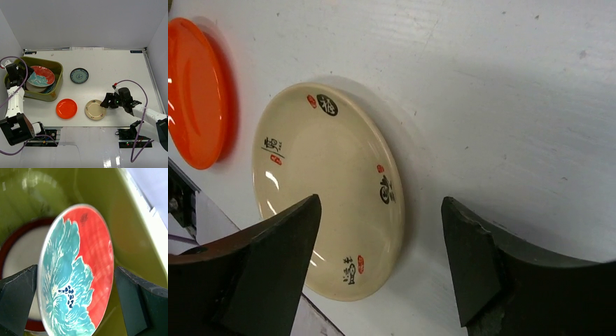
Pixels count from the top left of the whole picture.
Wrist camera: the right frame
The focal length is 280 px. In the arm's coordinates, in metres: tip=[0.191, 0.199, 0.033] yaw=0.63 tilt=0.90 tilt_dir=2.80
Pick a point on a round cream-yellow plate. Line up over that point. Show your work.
Round cream-yellow plate: at (323, 182)
Going straight down, the gripper lands at: (392, 197)
Gap right in the picture ~ -0.067 m
Gap up in the picture ~ 0.000 m
Picture right, in the arm's axes = (cos(yaw), sin(yaw)) = (cos(0.63), sin(0.63)) = (0.808, 0.589)
Picture up, in the arm's axes = (-sin(yaw), cos(yaw)) = (-0.589, 0.808)
Move = gap right * picture right + gap up * picture up = -0.067 * (0.808, 0.589) + 0.000 * (-0.589, 0.808) = (-0.054, -0.039) m
Goal = tip + move = (0.191, 0.199) + (-0.054, -0.039) = (0.137, 0.160) m
Distance to move = sqrt((-0.054)**2 + (-0.039)**2) = 0.067 m
Lined up already (within 0.02 m)? 0.067 >= 0.02, so no
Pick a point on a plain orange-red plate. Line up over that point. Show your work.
Plain orange-red plate: at (196, 90)
Going straight down, the gripper lands at: (392, 197)
Gap right in the picture ~ -0.261 m
Gap up in the picture ~ 0.076 m
Picture right, in the arm's axes = (cos(yaw), sin(yaw)) = (cos(0.63), sin(0.63)) = (0.808, 0.589)
Picture up, in the arm's axes = (-sin(yaw), cos(yaw)) = (-0.589, 0.808)
Move = gap right * picture right + gap up * picture up = -0.261 * (0.808, 0.589) + 0.076 * (-0.589, 0.808) = (-0.256, -0.092) m
Goal = tip + move = (0.191, 0.199) + (-0.256, -0.092) = (-0.065, 0.107) m
Distance to move = sqrt((-0.256)**2 + (-0.092)**2) = 0.272 m
Lined up already (within 0.02 m)? 0.272 >= 0.02, so no
